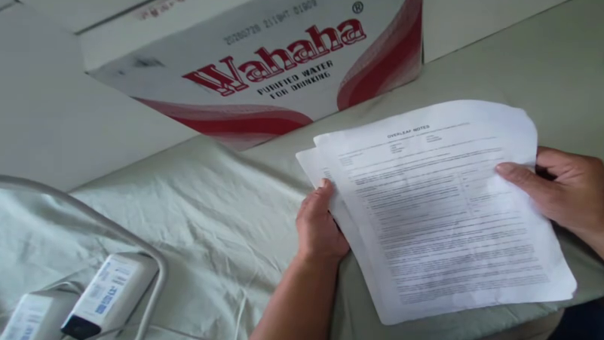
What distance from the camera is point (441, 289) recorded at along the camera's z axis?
0.216 metres

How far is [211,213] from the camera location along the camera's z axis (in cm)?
41.7

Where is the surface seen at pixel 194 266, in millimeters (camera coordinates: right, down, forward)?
(-150, 186, 378)

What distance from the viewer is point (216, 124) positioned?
0.382m

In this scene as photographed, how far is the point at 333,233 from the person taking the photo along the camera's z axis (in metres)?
0.262

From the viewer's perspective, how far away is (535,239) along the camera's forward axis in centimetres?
18.4

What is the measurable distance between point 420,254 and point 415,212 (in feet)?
0.220

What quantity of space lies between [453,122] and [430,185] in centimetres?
8.6

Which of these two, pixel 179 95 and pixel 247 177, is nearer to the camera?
pixel 179 95

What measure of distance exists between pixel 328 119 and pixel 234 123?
5.29 inches

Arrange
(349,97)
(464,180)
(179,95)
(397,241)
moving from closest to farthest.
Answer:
(464,180) → (397,241) → (179,95) → (349,97)

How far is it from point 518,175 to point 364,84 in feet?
0.877

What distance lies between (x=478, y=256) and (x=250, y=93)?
1.220 feet

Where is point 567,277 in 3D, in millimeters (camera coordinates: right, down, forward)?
(262, 139, 156)

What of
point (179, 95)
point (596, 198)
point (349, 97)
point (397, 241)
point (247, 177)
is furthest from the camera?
point (247, 177)

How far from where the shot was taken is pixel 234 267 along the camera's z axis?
1.166 feet

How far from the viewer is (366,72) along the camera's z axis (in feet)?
1.124

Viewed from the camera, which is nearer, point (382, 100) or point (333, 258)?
point (333, 258)

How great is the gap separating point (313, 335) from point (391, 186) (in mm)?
243

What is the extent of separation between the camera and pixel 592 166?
150mm

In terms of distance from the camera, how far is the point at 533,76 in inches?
11.49

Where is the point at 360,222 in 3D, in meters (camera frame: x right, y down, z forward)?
(0.068, 0.082, 0.273)

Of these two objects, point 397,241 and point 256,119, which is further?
point 256,119
